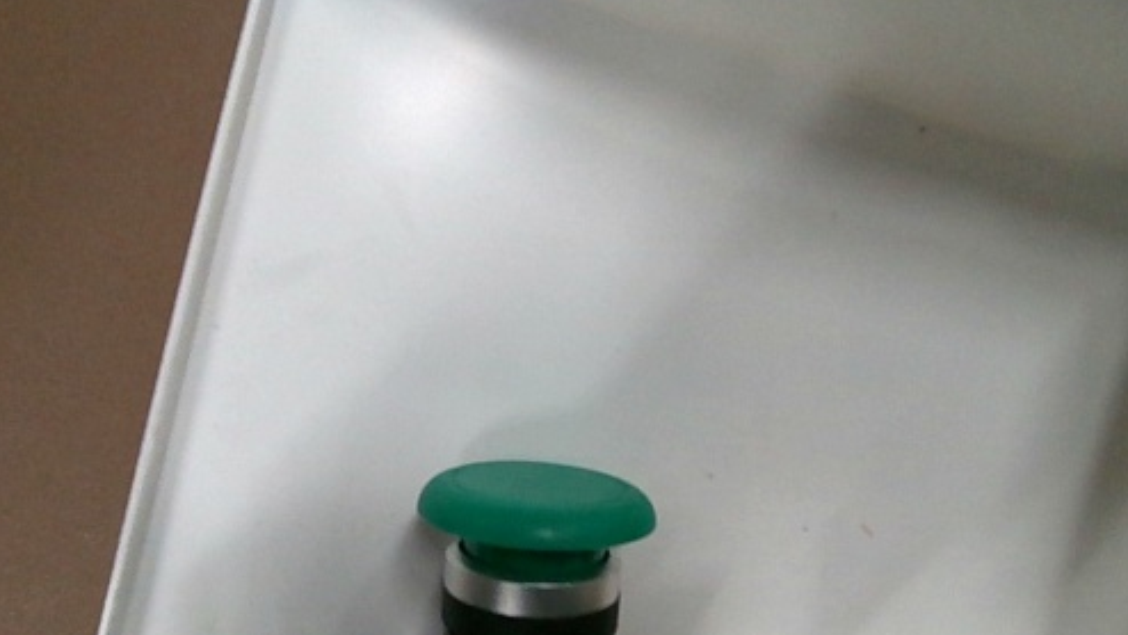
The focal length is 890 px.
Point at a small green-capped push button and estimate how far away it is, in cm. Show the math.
Position in the image: (528, 519)
Edge pixels: (430, 521), (654, 521)
Span in pixels = 654 - 430 = 224 px
True span ≈ 3.6 cm
Distance = focal length * true span / span in pixels = 890 * 3.6 / 224 = 14.3 cm
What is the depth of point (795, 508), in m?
0.173
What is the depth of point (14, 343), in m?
0.230
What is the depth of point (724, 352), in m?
0.169
